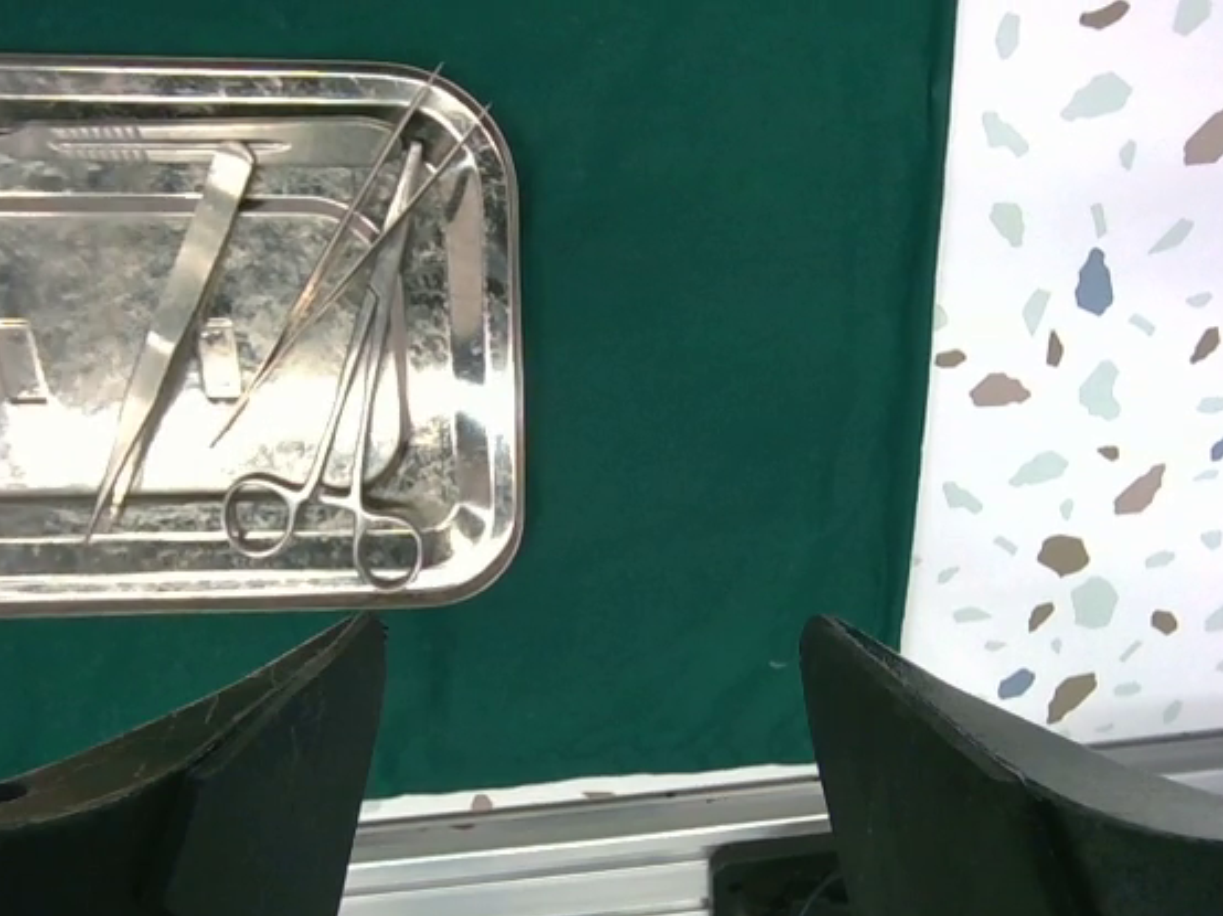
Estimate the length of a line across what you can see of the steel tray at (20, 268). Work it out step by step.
Real size ≈ 16.8 cm
Opposite edges: (199, 62), (199, 608)
Size in pixels = 608 - 62 = 546 px
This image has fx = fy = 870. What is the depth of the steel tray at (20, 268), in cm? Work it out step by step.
Depth = focal length × real size / size in pixels = 870 × 16.8 / 546 = 26.8 cm
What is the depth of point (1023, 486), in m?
0.312
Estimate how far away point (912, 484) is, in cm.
30.3
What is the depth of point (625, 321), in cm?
27.3
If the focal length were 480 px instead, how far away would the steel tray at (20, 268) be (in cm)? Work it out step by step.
Depth = focal length × real size / size in pixels = 480 × 16.8 / 546 = 14.8 cm
